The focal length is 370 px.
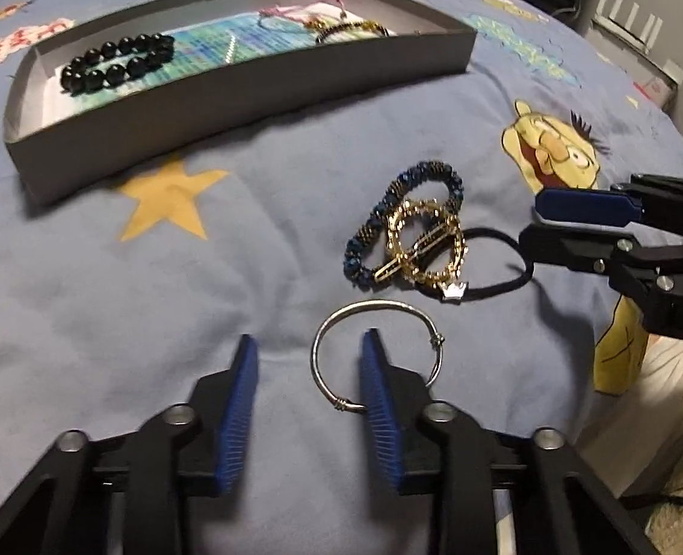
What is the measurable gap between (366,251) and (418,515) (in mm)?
104

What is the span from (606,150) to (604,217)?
0.548 ft

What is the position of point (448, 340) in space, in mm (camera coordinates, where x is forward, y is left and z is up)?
(141, -42, -25)

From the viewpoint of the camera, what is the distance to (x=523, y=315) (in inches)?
5.94

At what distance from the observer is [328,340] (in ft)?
0.44

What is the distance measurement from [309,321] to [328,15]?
0.30 meters

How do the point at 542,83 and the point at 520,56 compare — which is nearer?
the point at 542,83

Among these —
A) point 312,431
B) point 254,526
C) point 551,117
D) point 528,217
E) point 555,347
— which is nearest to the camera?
point 254,526

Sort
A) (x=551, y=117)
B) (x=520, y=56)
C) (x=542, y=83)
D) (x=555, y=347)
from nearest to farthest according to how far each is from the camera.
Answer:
(x=555, y=347) < (x=551, y=117) < (x=542, y=83) < (x=520, y=56)

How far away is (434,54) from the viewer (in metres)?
0.20

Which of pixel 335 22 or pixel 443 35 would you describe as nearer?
pixel 443 35

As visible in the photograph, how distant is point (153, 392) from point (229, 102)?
0.412 ft

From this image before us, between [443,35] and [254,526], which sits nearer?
[254,526]

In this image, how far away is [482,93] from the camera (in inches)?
8.66

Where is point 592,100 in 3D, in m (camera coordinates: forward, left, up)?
(0.323, -0.298, 0.197)

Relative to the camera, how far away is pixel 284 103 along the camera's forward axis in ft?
0.56

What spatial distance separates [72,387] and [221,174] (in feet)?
0.35

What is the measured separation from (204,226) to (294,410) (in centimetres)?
7.9

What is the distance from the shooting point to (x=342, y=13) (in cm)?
26.3

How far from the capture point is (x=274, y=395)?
0.394 feet

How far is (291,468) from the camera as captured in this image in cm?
10.7

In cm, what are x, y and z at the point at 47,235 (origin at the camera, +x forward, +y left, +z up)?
(11.7, 12.1, 1.6)

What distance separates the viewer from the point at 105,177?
0.14 meters
